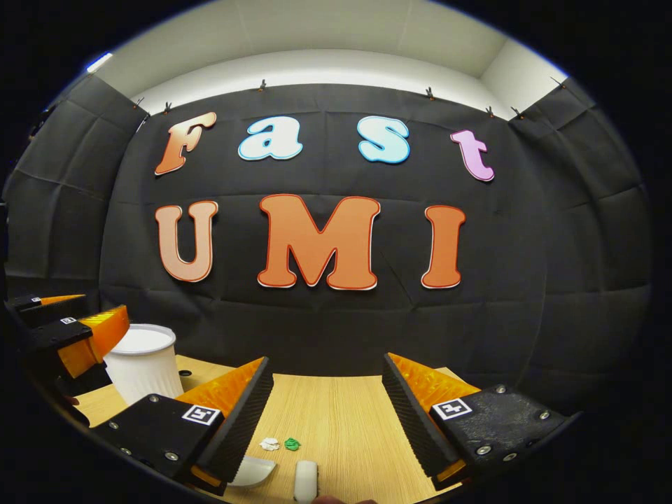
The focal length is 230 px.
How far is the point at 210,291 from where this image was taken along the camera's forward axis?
59.4 cm

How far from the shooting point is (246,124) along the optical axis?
0.58 metres

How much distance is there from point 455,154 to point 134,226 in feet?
3.84

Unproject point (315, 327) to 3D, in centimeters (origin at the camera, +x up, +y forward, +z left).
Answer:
(-24.8, 61.6, 5.7)

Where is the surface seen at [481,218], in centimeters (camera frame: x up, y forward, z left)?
(12.7, 62.6, -48.4)

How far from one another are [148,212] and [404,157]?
34.75 inches

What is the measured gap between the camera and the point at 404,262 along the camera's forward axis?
618 mm

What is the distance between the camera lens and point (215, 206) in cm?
57.7

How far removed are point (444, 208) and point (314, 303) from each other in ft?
1.64

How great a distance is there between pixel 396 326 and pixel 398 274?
18.2 centimetres

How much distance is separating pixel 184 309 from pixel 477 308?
98.1 cm

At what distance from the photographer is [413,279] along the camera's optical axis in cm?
62.2

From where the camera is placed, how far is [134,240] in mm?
566

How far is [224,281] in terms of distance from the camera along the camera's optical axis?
59.5 centimetres

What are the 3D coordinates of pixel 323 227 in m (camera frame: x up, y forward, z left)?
(0.074, 0.601, 0.032)

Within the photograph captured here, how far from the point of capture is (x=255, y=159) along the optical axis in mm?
588

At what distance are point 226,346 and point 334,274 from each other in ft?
1.45

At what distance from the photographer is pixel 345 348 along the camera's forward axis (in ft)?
2.05
